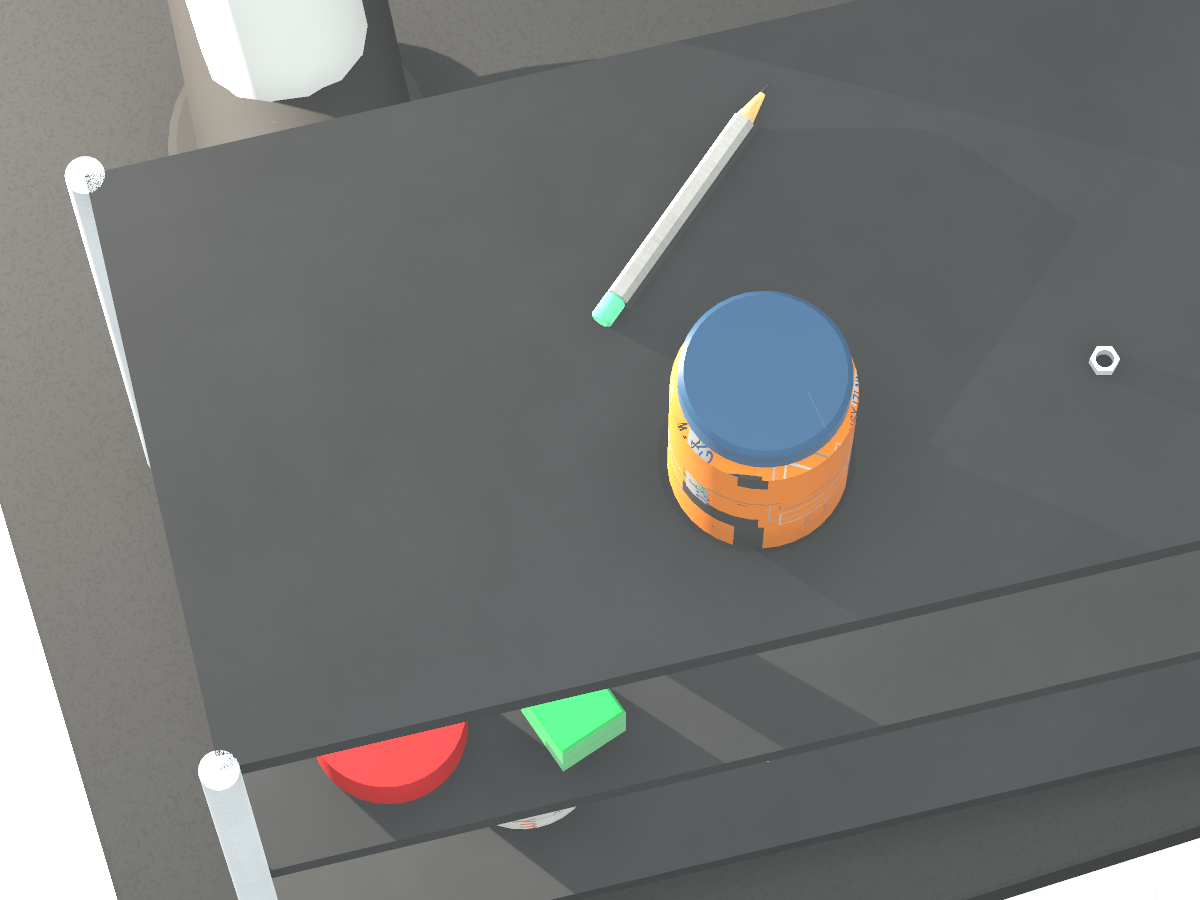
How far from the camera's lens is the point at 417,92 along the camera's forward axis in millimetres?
2257

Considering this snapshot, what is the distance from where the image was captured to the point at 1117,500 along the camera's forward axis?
1.872 meters

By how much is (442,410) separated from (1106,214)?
0.841 feet

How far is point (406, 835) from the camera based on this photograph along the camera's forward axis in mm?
2007

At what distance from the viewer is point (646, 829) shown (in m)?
2.179

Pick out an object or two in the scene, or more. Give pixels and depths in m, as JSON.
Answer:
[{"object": "pencil", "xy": [677, 212], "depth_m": 1.898}, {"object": "nut", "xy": [1108, 352], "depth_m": 1.885}]

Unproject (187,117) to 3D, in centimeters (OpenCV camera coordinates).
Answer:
(-18.0, -14.5, 225.4)

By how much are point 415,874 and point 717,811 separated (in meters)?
0.130

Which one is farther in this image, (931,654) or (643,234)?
(931,654)

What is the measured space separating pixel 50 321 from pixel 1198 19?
1.910 feet

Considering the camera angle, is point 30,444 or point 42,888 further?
point 42,888

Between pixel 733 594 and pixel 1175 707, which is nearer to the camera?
pixel 733 594

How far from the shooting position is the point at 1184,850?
2876 mm

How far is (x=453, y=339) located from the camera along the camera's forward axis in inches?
74.47

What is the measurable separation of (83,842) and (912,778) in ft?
2.678

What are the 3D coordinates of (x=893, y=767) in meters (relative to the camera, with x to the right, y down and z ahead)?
(0.125, 0.135, 2.187)

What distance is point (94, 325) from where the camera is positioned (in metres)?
2.262

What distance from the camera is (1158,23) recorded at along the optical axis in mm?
1928
